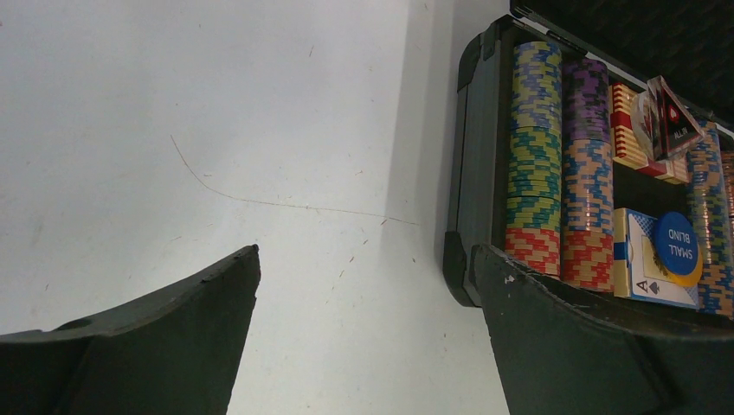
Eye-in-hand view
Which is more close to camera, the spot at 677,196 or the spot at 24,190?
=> The spot at 24,190.
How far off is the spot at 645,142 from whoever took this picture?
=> Approx. 29.4 centimetres.
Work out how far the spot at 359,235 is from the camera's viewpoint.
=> Approx. 24.7 centimetres.
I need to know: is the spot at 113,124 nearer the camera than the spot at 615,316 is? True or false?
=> False.
